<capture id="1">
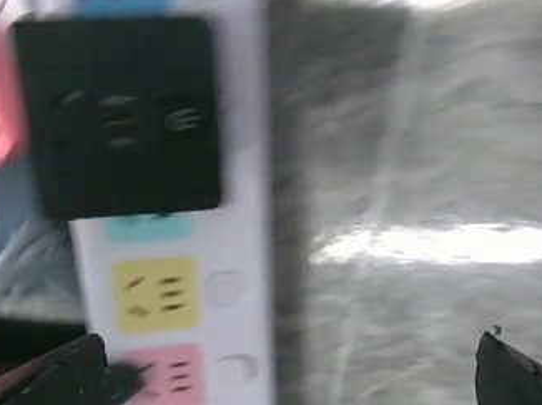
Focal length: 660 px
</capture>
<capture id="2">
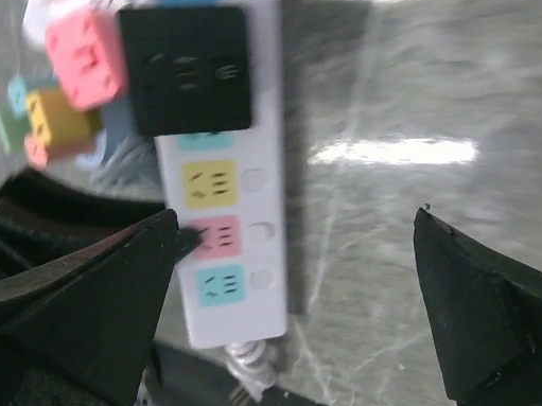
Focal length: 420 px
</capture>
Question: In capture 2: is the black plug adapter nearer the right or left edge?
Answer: Left.

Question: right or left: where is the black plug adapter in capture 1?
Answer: Left.

